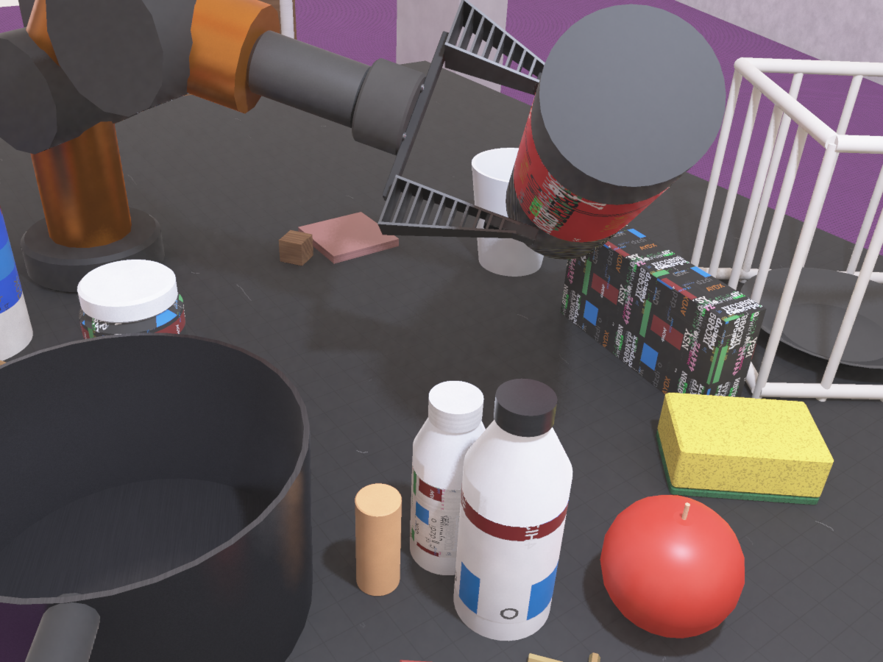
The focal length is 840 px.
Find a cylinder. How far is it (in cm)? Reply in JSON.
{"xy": [377, 538], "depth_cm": 46.2}
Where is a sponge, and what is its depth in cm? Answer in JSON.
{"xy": [742, 449], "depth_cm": 55.1}
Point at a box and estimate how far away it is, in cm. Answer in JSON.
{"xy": [663, 315], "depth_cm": 64.6}
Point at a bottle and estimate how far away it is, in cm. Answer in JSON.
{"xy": [442, 473], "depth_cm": 46.0}
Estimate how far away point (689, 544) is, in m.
0.439
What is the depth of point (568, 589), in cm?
49.8
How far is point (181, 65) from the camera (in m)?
0.526
